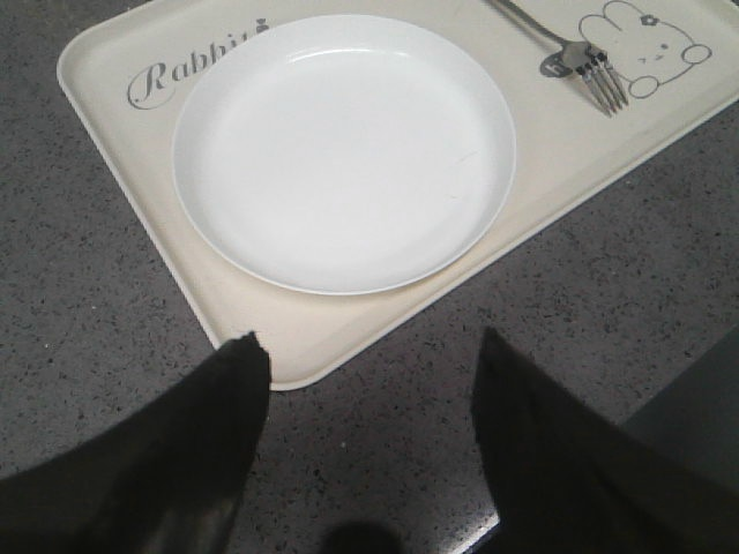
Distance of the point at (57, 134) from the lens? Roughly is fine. approximately 0.33 m
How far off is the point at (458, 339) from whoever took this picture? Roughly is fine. approximately 0.27 m
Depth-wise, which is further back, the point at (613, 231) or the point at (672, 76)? the point at (672, 76)
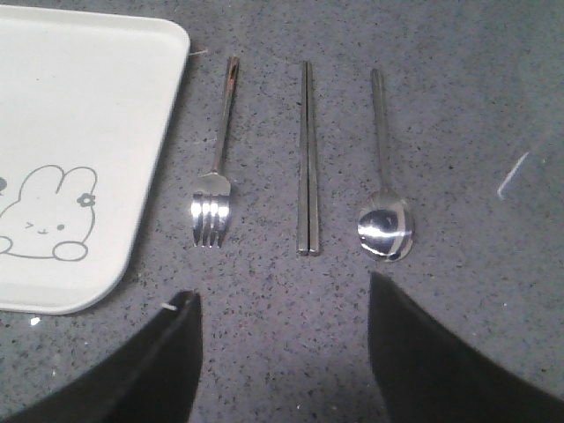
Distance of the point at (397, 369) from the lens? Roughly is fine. approximately 0.09 m
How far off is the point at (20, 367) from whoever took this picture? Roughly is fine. approximately 0.23 m
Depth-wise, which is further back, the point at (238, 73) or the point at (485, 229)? the point at (238, 73)
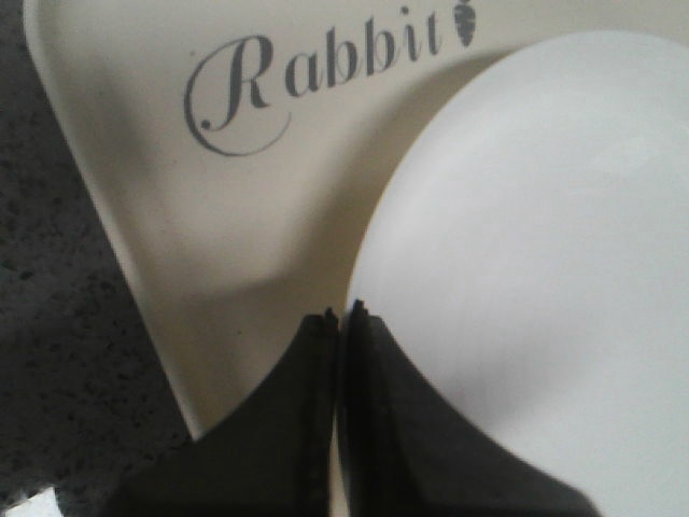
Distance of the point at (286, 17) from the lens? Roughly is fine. approximately 0.15 m
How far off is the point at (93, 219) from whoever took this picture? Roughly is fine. approximately 0.13 m
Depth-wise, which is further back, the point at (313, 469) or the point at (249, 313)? the point at (249, 313)
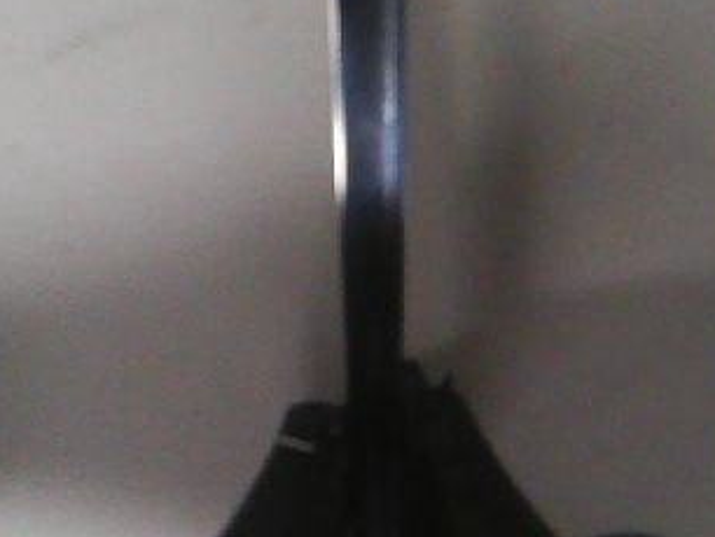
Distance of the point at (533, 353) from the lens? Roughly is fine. approximately 0.13 m
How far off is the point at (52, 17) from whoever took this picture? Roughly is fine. approximately 0.12 m
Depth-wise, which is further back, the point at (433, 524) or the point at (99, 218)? the point at (99, 218)
